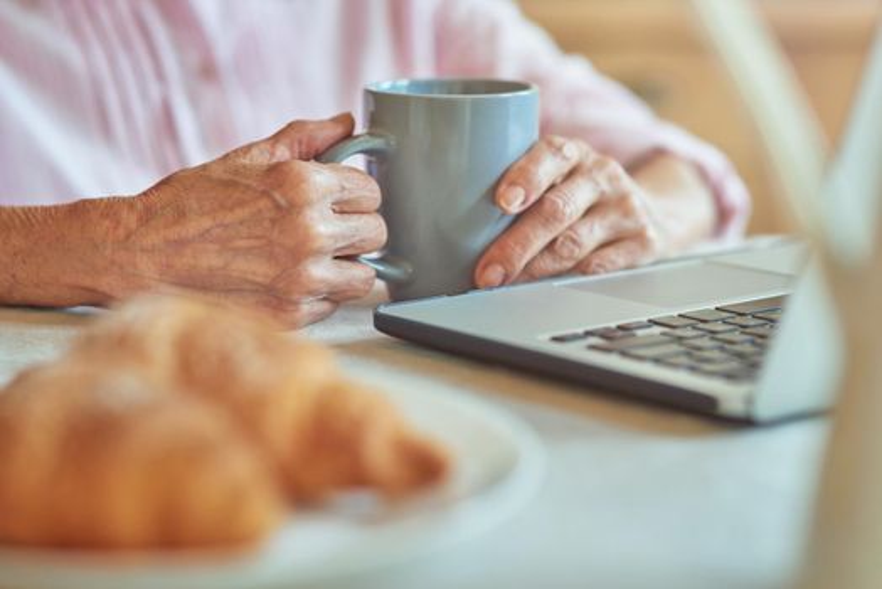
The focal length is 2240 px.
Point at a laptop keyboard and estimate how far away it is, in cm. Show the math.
Pixel: (694, 339)
Edges: (552, 340), (771, 335)
Span in the image = √((771 - 552)² + (340 - 335)²) = 219 px
Actual span ≈ 9.1 cm
Depth = focal length × actual span / span in the image = 2240 × 9.1 / 219 = 93.1 cm
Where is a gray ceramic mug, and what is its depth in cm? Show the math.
Pixel: (440, 174)
Edges: (408, 298), (463, 79)
Span in the image = √((463 - 408)² + (298 - 79)²) = 226 px
Actual span ≈ 10.7 cm
Depth = focal length × actual span / span in the image = 2240 × 10.7 / 226 = 106.1 cm
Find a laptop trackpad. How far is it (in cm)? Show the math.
Pixel: (687, 285)
Edges: (559, 285), (791, 281)
Span in the image = √((791 - 559)² + (285 - 281)²) = 232 px
Actual span ≈ 11.1 cm
Depth = focal length × actual span / span in the image = 2240 × 11.1 / 232 = 107.2 cm
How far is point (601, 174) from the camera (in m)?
1.168
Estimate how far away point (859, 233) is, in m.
0.673
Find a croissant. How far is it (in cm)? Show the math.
Pixel: (271, 394)
Edges: (116, 313), (436, 482)
Span in the image = √((436 - 116)² + (482 - 313)²) = 362 px
Actual span ≈ 11.7 cm
Depth = focal length × actual span / span in the image = 2240 × 11.7 / 362 = 72.4 cm
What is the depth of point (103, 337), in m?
0.731
